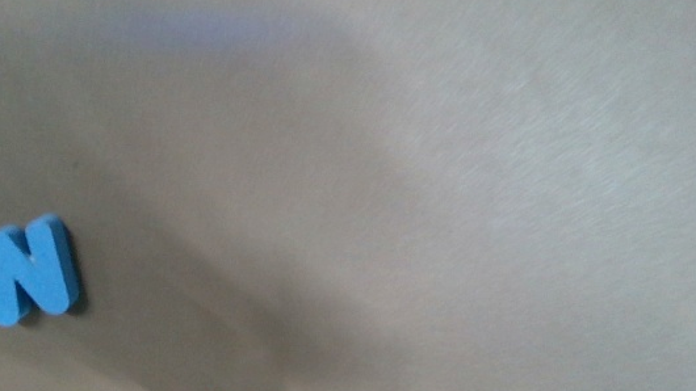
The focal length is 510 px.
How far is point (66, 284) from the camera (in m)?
0.165
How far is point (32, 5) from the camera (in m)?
0.145
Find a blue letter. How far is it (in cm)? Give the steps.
Location: (7, 270)
Endpoints: (2, 228), (26, 313)
Size in pixels = sqrt((26 - 2)^2 + (313 - 228)^2) = 88 px
True size: about 3.1 cm
Depth = focal length * true size / size in pixels = 510 * 3.1 / 88 = 18.0 cm
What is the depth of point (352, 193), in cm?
15.4
